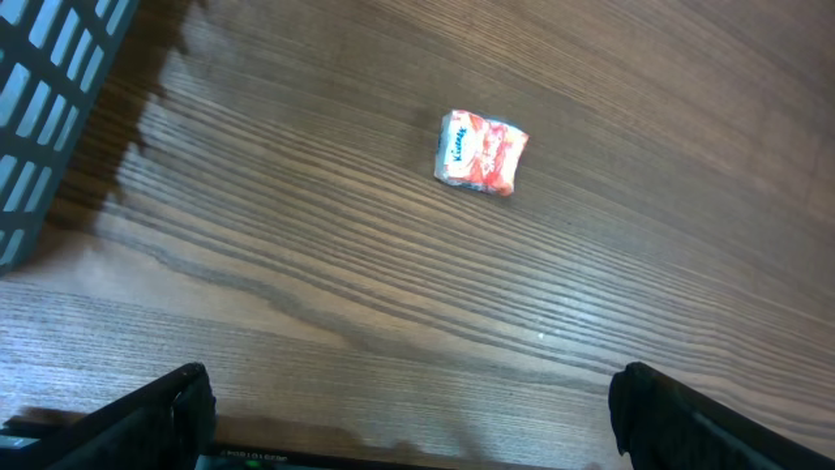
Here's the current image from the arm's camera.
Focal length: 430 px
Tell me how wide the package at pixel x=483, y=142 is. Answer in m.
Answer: 0.067 metres
